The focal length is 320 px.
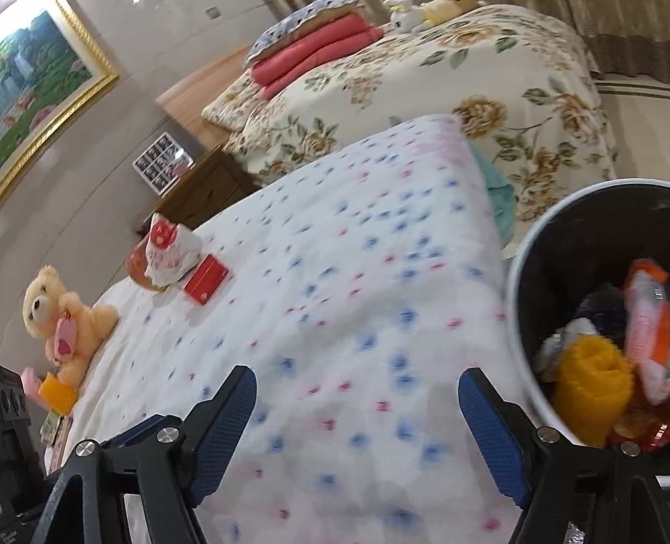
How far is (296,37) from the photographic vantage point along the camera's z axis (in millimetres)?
1102

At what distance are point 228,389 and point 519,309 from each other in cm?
15.1

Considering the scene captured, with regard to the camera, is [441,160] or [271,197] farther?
[271,197]

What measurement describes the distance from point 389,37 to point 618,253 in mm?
1203

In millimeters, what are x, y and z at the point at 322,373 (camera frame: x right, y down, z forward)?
(-8, 57, 174)

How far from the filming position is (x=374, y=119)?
2.891 feet

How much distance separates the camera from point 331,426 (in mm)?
147

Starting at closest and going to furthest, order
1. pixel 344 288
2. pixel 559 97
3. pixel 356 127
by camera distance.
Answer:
pixel 344 288, pixel 559 97, pixel 356 127

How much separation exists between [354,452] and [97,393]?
1.409ft

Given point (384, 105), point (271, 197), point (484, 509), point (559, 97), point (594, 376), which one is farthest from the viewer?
point (384, 105)

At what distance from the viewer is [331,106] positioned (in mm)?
957

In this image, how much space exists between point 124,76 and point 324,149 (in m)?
1.324

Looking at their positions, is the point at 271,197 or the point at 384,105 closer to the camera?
the point at 271,197

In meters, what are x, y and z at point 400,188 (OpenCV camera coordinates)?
(0.053, -0.069, 0.252)

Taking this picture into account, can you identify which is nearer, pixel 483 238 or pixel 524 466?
pixel 524 466

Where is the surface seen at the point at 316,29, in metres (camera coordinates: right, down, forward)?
(-0.099, -1.034, 1.068)

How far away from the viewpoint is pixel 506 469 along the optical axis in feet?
0.211

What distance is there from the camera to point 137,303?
0.483 metres

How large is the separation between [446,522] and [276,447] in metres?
0.099

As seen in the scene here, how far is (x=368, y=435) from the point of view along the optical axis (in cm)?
13.3

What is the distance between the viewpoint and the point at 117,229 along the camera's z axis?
1.395m

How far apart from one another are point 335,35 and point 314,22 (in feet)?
0.367

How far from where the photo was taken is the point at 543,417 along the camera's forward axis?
10.8 cm
